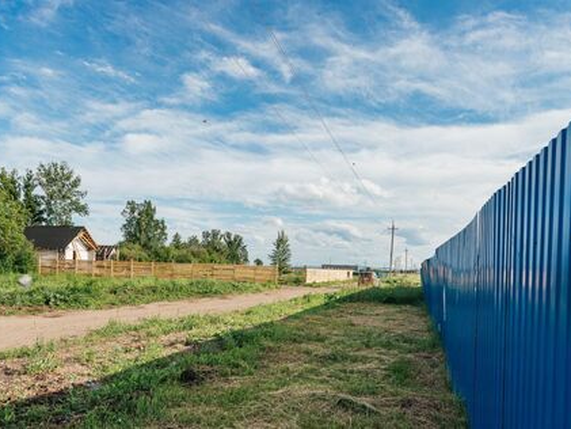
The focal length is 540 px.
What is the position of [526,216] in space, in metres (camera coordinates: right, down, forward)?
(1.34, 0.01, 3.03)

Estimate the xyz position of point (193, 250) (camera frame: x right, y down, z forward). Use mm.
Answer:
(-11083, 4307, 63881)

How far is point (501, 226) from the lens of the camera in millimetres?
3995

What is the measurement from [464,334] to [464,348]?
16 cm

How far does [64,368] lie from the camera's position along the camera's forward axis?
7.23 meters

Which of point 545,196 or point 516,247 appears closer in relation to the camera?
point 545,196

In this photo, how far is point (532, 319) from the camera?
9.16 feet

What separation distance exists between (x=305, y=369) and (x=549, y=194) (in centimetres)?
540

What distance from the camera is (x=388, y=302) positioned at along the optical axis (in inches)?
837

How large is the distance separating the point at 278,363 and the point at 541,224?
5.84m

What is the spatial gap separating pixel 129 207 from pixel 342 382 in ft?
234

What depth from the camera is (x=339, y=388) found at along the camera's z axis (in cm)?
628

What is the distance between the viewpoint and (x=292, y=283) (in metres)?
41.0

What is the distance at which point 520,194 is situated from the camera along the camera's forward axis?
130 inches

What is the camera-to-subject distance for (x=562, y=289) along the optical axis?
2225mm

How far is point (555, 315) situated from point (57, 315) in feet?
49.2

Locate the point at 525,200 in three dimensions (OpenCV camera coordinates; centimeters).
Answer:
(137, -8, 311)

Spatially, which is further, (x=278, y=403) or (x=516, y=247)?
(x=278, y=403)

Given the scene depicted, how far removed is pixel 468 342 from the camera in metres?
5.49

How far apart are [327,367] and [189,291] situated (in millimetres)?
17892

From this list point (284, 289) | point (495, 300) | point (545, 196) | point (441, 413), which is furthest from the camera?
point (284, 289)

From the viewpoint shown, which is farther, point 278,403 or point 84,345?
point 84,345

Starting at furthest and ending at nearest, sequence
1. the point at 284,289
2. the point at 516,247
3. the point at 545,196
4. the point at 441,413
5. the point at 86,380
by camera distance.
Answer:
the point at 284,289 → the point at 86,380 → the point at 441,413 → the point at 516,247 → the point at 545,196
